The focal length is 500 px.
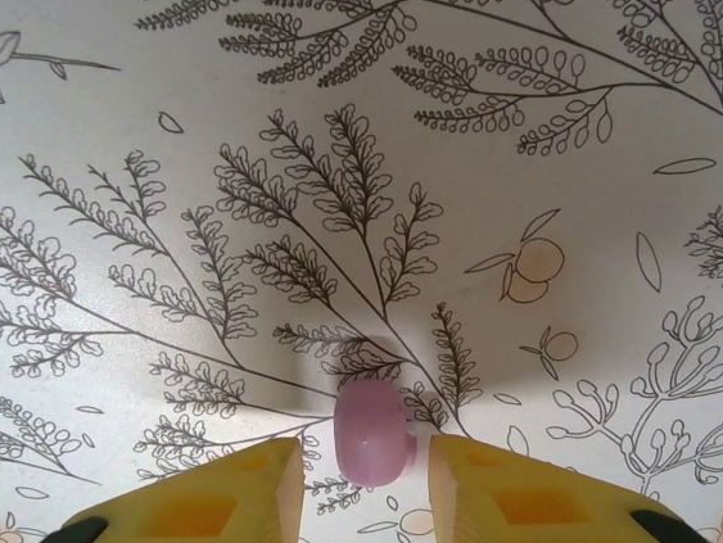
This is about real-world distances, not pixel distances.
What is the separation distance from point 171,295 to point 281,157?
0.108 feet

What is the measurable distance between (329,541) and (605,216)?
9.5cm

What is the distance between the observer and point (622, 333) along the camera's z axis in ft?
0.332

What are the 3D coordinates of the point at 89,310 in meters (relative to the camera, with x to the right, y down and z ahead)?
(-0.050, 0.007, 0.092)

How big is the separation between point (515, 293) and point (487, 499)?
1.63 inches

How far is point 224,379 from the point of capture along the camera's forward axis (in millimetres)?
99

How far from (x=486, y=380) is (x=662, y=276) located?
0.130 ft

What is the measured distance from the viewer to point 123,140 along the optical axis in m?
0.080

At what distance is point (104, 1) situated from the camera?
0.072 m

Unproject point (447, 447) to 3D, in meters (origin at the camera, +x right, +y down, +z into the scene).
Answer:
(0.014, 0.029, 0.083)

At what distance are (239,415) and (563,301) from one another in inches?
2.71

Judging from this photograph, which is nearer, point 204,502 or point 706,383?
point 204,502

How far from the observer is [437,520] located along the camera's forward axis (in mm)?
88

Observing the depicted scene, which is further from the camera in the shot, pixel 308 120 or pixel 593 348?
pixel 593 348

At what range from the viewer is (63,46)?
0.074 metres

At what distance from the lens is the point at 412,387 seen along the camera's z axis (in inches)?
4.06

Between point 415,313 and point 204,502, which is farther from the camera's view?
point 415,313

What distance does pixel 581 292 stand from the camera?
9.7cm

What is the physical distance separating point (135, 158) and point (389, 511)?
93 mm

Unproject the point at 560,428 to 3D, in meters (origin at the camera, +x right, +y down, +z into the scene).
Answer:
(0.044, 0.035, 0.110)

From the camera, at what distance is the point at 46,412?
0.328 ft
